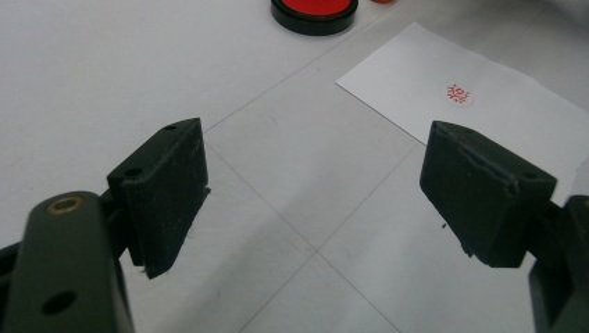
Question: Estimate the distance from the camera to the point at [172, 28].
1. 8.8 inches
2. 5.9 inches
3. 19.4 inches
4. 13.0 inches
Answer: 1

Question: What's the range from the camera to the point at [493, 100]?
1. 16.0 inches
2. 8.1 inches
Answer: 2

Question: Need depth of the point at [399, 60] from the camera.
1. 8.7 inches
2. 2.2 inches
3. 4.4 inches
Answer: 1

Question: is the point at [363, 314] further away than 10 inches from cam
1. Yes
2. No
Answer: 2

